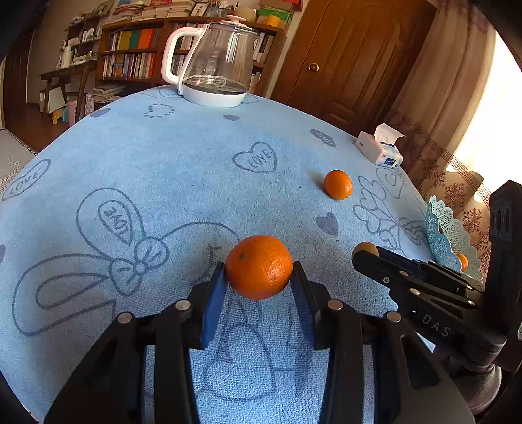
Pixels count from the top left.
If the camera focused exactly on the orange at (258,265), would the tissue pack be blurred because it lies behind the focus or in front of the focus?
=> behind the focus
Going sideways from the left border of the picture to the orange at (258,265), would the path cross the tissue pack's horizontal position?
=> no
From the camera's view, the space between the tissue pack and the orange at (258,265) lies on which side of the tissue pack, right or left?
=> left
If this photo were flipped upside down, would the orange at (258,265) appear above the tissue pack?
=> yes
